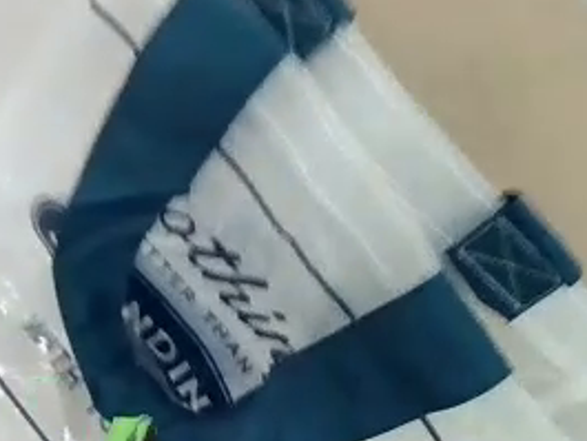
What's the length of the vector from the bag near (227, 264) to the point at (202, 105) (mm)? 62 mm.
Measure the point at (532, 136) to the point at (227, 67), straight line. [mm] 448 mm.
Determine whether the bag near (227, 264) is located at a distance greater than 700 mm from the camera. No.
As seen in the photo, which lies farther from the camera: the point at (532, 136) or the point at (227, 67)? The point at (532, 136).
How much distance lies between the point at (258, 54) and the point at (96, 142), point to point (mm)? 77 mm.
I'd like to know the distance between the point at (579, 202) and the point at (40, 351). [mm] 449 mm.
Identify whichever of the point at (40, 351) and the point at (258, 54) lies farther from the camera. The point at (40, 351).
